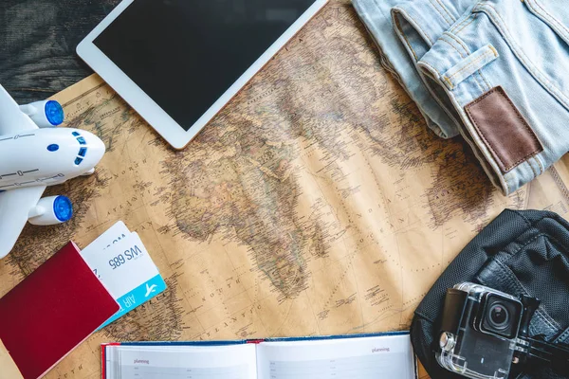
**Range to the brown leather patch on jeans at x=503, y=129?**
Maybe 0.669 metres.

